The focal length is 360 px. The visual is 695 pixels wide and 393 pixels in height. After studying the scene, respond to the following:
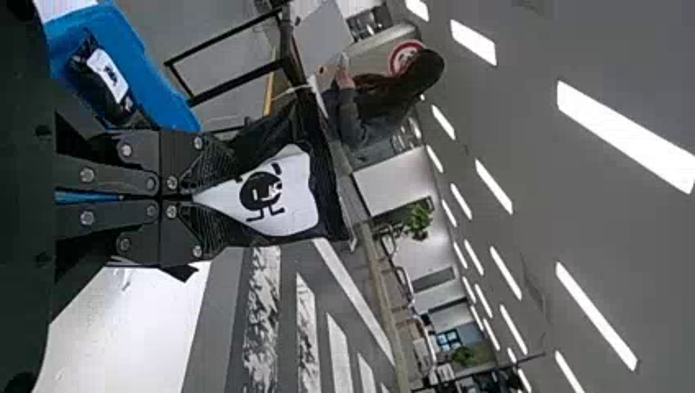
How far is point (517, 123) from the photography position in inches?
152.26

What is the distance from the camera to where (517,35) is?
3248 millimetres

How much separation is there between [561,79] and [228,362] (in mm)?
3126

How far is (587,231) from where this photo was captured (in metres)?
3.30

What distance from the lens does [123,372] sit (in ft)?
1.34

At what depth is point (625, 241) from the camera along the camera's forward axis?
9.229 feet

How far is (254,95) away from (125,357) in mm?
4390

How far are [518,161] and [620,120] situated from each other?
1864 millimetres

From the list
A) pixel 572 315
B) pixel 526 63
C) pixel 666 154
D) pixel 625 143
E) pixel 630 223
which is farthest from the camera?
pixel 572 315

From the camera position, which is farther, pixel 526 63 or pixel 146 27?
pixel 526 63

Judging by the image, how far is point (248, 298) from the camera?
2.33m

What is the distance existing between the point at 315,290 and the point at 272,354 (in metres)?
1.38

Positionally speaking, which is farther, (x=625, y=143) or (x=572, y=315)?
(x=572, y=315)

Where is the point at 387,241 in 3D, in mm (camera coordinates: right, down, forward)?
(836, 1105, 8457)

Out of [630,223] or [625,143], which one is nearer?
[625,143]

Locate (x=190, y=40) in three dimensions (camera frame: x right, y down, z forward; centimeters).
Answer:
(-140.7, -135.4, 308.0)

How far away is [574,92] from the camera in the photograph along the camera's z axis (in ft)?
8.79

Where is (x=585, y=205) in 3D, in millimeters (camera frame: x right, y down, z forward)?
(2097, 94, 3171)

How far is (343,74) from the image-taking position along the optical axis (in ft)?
5.32

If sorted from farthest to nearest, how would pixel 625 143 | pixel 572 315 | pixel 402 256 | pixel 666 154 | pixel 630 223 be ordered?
1. pixel 402 256
2. pixel 572 315
3. pixel 630 223
4. pixel 625 143
5. pixel 666 154

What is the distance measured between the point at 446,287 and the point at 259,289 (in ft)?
21.64

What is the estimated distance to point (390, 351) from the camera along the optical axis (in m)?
6.28

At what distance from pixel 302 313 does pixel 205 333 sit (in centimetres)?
142.5
